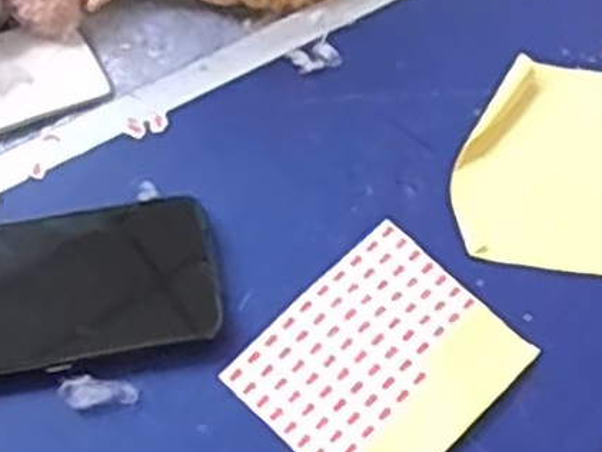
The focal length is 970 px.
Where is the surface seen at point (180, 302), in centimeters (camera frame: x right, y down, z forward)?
(-5.8, 3.7, 46.3)

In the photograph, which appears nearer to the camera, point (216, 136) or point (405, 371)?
point (405, 371)

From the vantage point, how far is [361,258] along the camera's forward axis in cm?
49.2

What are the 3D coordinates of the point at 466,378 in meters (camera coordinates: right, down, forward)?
(0.079, 0.073, 0.468)

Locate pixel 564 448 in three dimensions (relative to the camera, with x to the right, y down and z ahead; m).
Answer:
(0.123, 0.105, 0.457)

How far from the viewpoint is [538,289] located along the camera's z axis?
0.497 metres

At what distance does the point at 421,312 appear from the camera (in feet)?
1.585

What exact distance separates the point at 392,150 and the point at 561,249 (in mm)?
100

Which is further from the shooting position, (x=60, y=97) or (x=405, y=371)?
(x=60, y=97)

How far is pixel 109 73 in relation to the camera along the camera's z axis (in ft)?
1.830

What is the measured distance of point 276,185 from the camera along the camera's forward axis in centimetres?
50.6

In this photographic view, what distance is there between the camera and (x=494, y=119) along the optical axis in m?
0.531

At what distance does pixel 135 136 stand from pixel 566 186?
8.94 inches

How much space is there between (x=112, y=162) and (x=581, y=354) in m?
0.254

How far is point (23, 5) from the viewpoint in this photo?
549mm

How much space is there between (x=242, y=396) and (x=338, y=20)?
22.2 centimetres

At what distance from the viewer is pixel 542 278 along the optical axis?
50.2 cm

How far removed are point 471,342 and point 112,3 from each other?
0.936 feet

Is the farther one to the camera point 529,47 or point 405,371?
point 529,47

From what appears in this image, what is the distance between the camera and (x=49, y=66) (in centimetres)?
55.1

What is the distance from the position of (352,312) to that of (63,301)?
0.460 feet
